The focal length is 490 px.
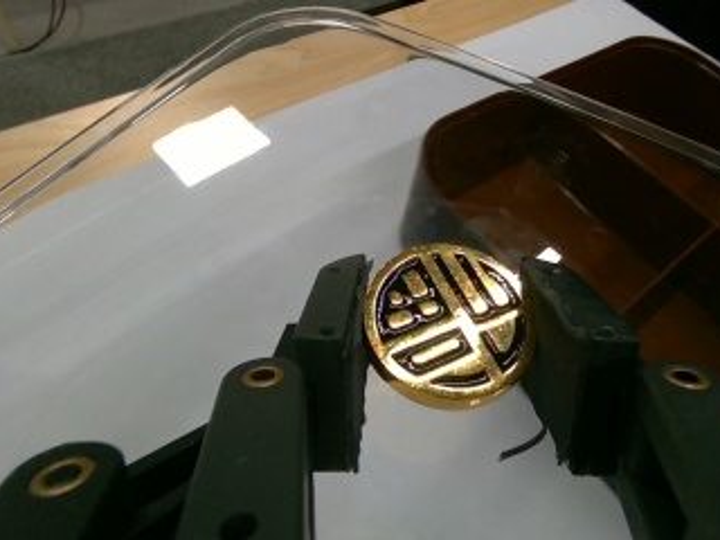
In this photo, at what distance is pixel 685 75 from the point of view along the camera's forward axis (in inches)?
12.96

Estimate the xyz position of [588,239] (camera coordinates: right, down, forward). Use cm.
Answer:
(14.1, -1.9, 29.1)

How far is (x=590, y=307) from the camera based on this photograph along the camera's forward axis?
0.079 meters

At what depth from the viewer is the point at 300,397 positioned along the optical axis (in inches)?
2.61

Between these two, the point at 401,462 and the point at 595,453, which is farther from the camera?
the point at 401,462

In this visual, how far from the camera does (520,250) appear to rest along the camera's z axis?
28.2 cm

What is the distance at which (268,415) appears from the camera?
0.207 ft

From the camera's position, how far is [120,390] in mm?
223

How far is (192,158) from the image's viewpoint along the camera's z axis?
0.983ft

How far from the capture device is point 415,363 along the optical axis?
0.286ft

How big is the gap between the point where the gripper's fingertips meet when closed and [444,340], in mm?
24

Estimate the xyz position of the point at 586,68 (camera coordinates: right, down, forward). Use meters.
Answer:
(0.148, -0.132, 0.306)

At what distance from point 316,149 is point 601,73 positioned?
8.03 inches

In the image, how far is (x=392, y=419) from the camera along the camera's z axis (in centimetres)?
22.5

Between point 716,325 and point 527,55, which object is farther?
point 527,55

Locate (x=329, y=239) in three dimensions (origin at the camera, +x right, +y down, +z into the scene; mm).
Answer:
(-16, -17, 276)

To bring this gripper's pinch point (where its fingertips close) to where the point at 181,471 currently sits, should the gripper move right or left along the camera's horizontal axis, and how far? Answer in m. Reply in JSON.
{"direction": "left", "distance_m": 0.043}

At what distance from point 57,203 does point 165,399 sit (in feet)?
0.426

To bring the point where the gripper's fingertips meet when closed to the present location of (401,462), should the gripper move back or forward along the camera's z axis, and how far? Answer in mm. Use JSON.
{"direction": "forward", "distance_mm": 103}

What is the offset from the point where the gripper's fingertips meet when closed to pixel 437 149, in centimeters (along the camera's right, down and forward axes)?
(2.3, -7.2, 14.8)

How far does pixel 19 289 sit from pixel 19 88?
52.81 inches

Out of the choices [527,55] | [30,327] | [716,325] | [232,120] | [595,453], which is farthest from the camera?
[527,55]

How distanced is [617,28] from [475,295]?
1.578ft

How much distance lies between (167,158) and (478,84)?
231mm

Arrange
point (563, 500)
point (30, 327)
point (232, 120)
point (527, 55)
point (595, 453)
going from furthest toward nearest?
point (527, 55)
point (232, 120)
point (30, 327)
point (563, 500)
point (595, 453)

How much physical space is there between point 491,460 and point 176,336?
0.517ft

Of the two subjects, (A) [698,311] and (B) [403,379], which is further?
(A) [698,311]
